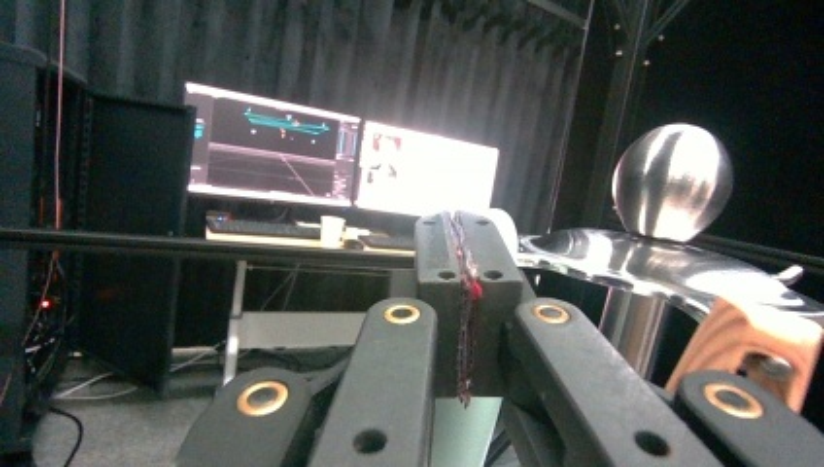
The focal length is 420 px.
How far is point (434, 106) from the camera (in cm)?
219.1
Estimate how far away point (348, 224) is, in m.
1.739
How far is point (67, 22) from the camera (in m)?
1.496
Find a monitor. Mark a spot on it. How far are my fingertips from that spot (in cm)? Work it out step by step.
Where the fingertips would meet: at (449, 241), depth ≈ 11.2 cm
Monitor: at (273, 148), depth ≈ 147.9 cm
Ahead = object depth - fingertip depth = 147.9 - 11.2 = 136.7 cm
Right of the fingertips ≈ -49.8 cm
Down from the fingertips ≈ -30.2 cm
Total distance = √(ahead² + right² + down²) = √(136.7² + (-49.8)² + (-30.2)²) = 148.6 cm
